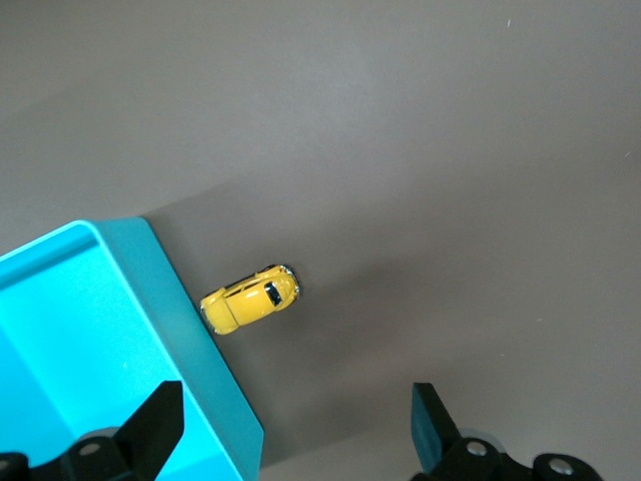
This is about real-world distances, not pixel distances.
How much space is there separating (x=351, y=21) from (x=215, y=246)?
0.875ft

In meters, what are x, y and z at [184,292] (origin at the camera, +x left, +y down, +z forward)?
(0.157, 0.053, 0.437)

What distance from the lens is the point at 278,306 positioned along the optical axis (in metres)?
0.401

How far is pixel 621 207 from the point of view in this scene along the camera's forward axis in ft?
1.320

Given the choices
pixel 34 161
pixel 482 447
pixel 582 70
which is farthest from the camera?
pixel 34 161

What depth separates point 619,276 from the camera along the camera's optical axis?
1.371 feet

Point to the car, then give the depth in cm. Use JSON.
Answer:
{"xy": [251, 298], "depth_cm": 39.4}

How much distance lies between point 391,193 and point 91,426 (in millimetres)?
462

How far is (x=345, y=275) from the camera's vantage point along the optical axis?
428mm

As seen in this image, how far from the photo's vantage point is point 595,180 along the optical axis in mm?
397

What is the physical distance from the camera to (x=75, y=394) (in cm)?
47.1

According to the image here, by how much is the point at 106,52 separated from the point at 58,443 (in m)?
0.450

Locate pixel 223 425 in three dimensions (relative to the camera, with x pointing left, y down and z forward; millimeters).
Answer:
(100, 181, 388)

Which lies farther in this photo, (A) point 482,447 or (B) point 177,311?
(B) point 177,311

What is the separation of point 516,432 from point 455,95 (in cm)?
39.5

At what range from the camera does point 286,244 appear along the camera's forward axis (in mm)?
423

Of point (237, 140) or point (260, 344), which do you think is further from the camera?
point (260, 344)

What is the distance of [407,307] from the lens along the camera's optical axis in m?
0.433
